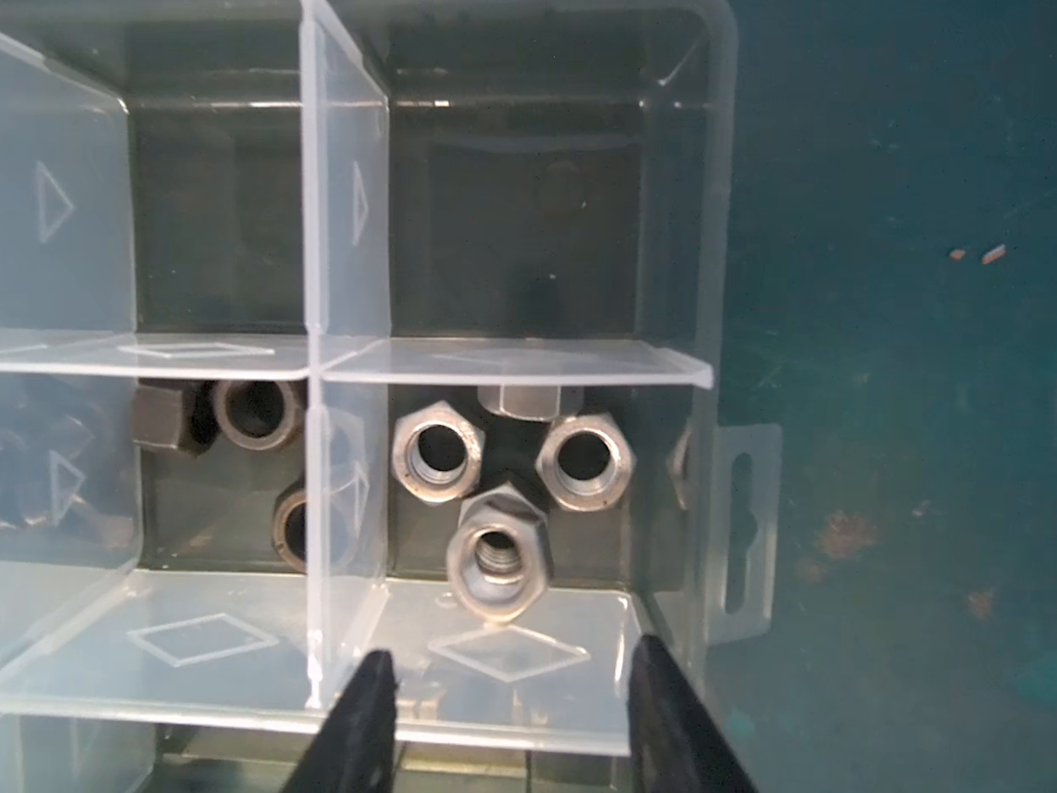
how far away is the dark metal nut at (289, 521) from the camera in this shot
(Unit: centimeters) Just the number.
15.4
